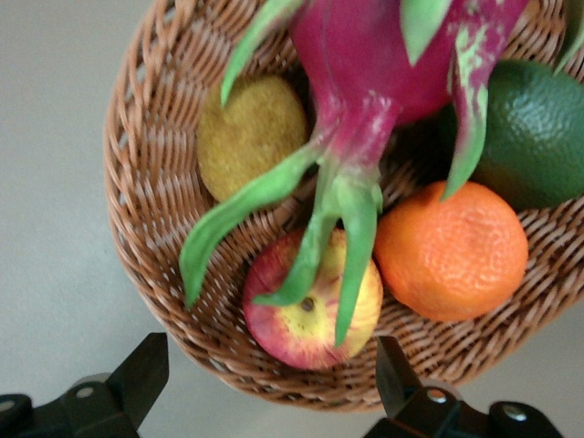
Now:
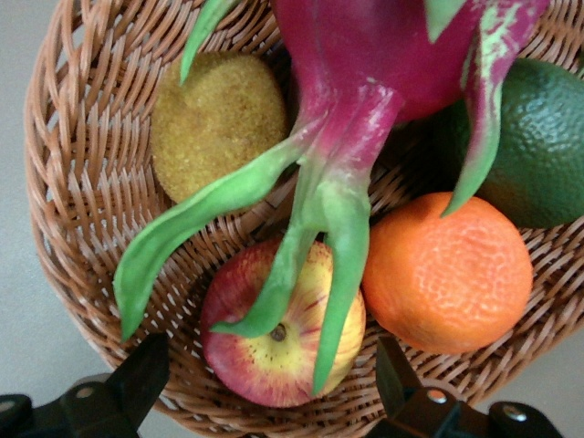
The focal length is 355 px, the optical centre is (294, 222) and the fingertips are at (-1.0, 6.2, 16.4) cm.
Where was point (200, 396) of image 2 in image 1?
[245, 362]
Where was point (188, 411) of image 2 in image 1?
[236, 374]
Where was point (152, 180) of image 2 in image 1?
[198, 183]
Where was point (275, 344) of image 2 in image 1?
[306, 315]
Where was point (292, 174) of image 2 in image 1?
[314, 173]
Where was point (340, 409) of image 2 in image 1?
[365, 374]
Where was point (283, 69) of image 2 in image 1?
[302, 83]
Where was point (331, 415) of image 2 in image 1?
[357, 379]
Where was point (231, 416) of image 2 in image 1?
[271, 378]
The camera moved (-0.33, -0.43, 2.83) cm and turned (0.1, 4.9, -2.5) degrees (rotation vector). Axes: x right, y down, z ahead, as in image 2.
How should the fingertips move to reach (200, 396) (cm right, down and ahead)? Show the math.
Match in image 1: (245, 362)
Lens distortion: small
Without the rotation = (245, 362) rotated by (-0.1, -4.9, 2.5) degrees = (207, 362)
Disparity in y = 362 - 396 = -34 px
Pixels from centre = 362 - 222 = 140 px
Depth = (focal length × move down - pixels from centre × move ahead) / disparity = (355 × (-0.43) - 140 × 2.83) / (-34) = (-152.65 - 396.2) / (-34) = -548.85 / (-34) = 16.1 cm
Right of the camera = (x - centre x) × depth / focal length = (200 - 294) × 16.1 / 355 = -4.3 cm
Down from the camera = (y - centre y) × depth / focal length = (396 - 222) × 16.1 / 355 = 7.9 cm
From the fingertips = (right, down, depth) - fingertips = (-4.3, 7.9, 16.1) - (-1.0, 6.2, 16.4) = (-3.3, 1.7, -0.3) cm
If I closed now, would that point be between the fingertips? maybe
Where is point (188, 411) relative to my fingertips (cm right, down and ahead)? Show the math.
Match in image 1: (236, 374)
Lens distortion: small
Without the rotation = (236, 374) rotated by (-0.1, -4.9, 2.5) degrees = (197, 374)
Disparity in y = 374 - 411 = -37 px
Pixels from centre = 374 - 222 = 152 px
Depth = (focal length × move down - pixels from centre × move ahead) / disparity = (355 × (-0.43) - 152 × 2.83) / (-37) = (-152.65 - 430.16) / (-37) = -582.81 / (-37) = 15.8 cm
Right of the camera = (x - centre x) × depth / focal length = (188 - 294) × 15.8 / 355 = -4.7 cm
Down from the camera = (y - centre y) × depth / focal length = (411 - 222) × 15.8 / 355 = 8.4 cm
From the fingertips = (right, down, depth) - fingertips = (-4.7, 8.4, 15.8) - (-1.0, 6.2, 16.4) = (-3.7, 2.2, -0.6) cm
If I closed now, would that point be between the fingertips? no
